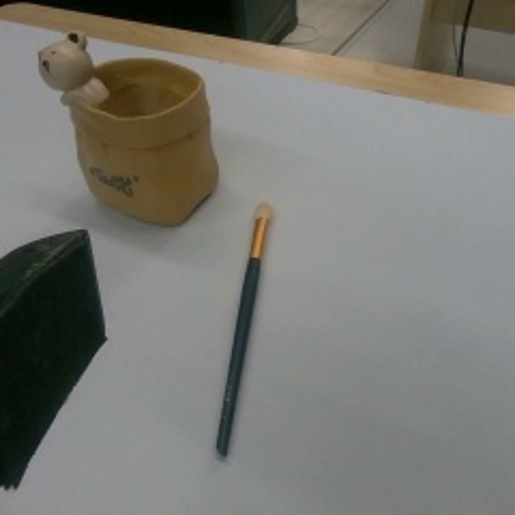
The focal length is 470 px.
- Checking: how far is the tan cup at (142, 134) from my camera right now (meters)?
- 0.244 m.
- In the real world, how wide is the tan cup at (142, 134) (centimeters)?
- 7.6 cm.
